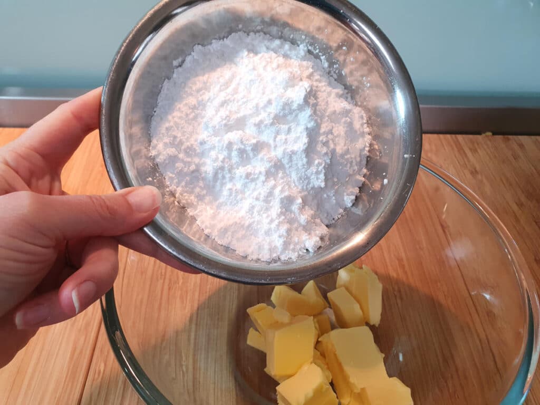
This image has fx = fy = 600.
Guess how far the yellow butter chunk located at x=357, y=356 is from the lens. Use centimeters. Leave out the unit. Answer: 28.1
Give me the range from the camera to the white powdered sugar. Use centimeters. Leave out the unit. Answer: 25.6
How distant is the yellow butter chunk located at x=357, y=356 from the white powdered sugar located at x=259, y=144? Use centimeters. Leave out the unit. Answer: 11.0
